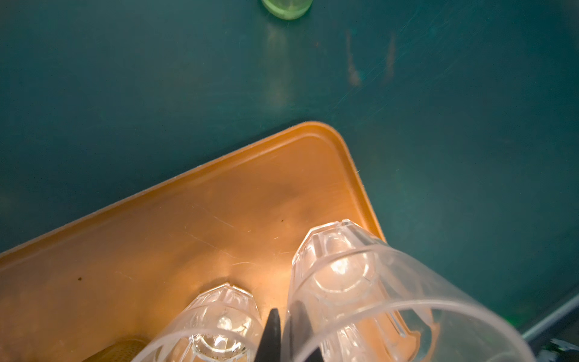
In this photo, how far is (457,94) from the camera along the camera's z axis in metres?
0.24

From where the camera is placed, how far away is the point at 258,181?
0.20 meters

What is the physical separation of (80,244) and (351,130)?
0.27 metres

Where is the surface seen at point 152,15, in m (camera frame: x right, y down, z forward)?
(-0.124, -0.162, 0.190)

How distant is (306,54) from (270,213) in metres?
0.16

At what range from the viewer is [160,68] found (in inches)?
7.47

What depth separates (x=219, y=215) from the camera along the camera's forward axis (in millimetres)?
189

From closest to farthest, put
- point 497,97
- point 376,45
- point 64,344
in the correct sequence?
point 64,344
point 376,45
point 497,97

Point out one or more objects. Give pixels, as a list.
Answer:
- clear faceted glass (338, 266)

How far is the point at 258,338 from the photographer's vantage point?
0.519 ft

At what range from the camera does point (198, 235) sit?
0.608 ft

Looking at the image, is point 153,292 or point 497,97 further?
point 497,97

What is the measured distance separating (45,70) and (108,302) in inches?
7.68

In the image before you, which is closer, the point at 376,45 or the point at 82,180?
the point at 82,180

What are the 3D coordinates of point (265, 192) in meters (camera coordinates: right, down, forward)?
(-0.019, -0.007, 0.196)

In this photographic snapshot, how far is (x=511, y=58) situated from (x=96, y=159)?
472mm

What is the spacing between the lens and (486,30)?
0.814ft

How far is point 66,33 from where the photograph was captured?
0.18 meters
